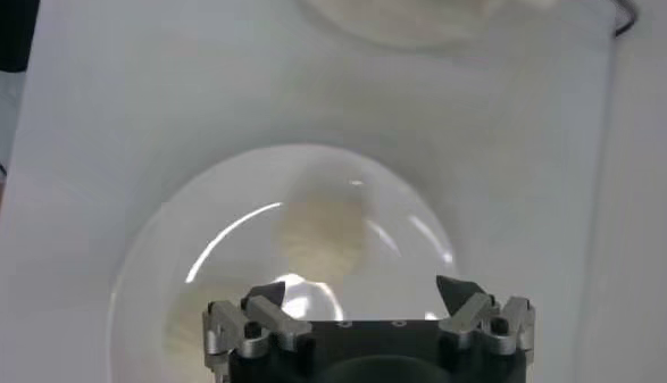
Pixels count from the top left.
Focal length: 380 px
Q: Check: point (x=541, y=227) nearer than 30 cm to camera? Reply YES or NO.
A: NO
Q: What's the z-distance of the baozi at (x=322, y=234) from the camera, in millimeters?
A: 351 mm
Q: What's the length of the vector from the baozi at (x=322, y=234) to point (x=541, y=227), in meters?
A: 0.26 m
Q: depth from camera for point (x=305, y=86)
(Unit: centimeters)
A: 36 cm
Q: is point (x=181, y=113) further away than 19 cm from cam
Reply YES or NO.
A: YES
